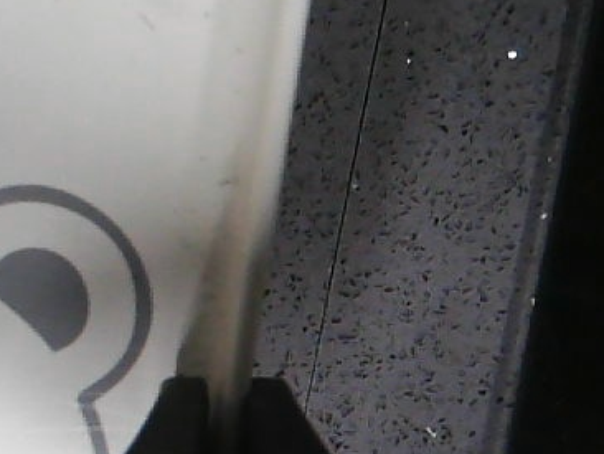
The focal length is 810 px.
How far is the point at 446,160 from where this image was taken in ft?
0.84

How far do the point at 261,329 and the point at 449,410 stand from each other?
6.1cm

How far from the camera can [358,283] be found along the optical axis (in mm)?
253

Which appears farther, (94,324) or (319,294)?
(319,294)

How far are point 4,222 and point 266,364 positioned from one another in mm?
135

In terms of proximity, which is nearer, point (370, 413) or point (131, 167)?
point (131, 167)

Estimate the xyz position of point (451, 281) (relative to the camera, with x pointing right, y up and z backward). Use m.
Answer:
(0.045, -0.016, -0.252)

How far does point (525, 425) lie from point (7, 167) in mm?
182

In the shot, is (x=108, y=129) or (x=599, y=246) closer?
(x=108, y=129)

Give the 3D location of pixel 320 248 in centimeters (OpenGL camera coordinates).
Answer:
(0.6, -0.7, -25.3)

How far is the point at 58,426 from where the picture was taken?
5.07 inches

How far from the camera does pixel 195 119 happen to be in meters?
0.12

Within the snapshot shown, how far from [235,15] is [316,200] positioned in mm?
132

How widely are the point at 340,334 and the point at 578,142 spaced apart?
0.09 meters

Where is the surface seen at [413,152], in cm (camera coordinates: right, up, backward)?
(3.4, 2.3, -25.5)

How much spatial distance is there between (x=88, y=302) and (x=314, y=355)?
0.440 feet

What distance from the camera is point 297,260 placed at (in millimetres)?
252

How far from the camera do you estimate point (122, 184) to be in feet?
0.41

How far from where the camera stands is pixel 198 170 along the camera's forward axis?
0.12 metres

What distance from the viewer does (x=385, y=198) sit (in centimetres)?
25.4

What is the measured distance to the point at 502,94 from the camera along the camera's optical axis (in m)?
0.26
